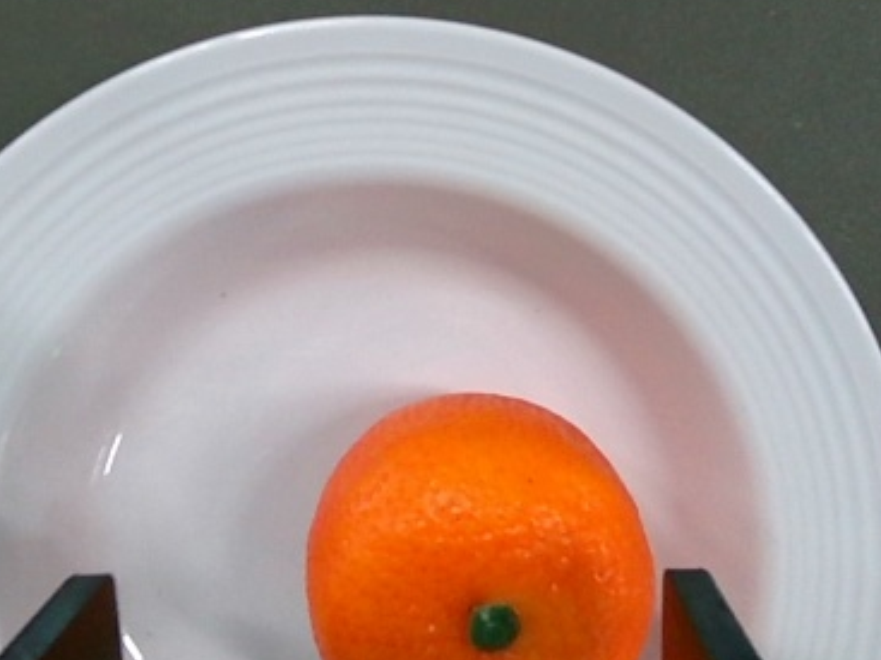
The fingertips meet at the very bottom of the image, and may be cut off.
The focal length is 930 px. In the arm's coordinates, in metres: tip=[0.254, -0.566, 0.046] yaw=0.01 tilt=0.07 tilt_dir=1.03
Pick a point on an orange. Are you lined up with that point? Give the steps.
Orange: pixel (481, 572)
Where the gripper would land: (395, 633)
Gap right in the image: about 0.015 m
Gap up in the image: about 0.016 m
Image right, in the arm's axes = (cos(yaw), sin(yaw)) = (cos(0.01), sin(0.01)) = (1.000, 0.010)
Image up, in the arm's axes = (-sin(yaw), cos(yaw)) = (-0.010, 1.000)
Move = gap right * image right + gap up * image up = 0.015 * (1.000, 0.010) + 0.016 * (-0.010, 1.000) = (0.015, 0.016) m
New position = tip + move = (0.254, -0.566) + (0.015, 0.016) = (0.269, -0.550) m
Length of the move = sqrt(0.015^2 + 0.016^2) = 0.022 m
Lined up (within 0.02 m)? 0.022 >= 0.02, so no
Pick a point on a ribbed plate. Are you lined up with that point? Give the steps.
Ribbed plate: pixel (354, 176)
Where the gripper would land: (395, 633)
Gap right in the image: about -0.006 m
Gap up in the image: about 0.082 m
Image right, in the arm's axes = (cos(yaw), sin(yaw)) = (cos(0.01), sin(0.01)) = (1.000, 0.010)
Image up, in the arm's axes = (-sin(yaw), cos(yaw)) = (-0.010, 1.000)
Move = gap right * image right + gap up * image up = -0.006 * (1.000, 0.010) + 0.082 * (-0.010, 1.000) = (-0.007, 0.082) m
New position = tip + move = (0.254, -0.566) + (-0.007, 0.082) = (0.247, -0.484) m
Length of the move = sqrt((-0.007)^2 + 0.082^2) = 0.082 m
Lined up (within 0.02 m)? 0.082 >= 0.02, so no
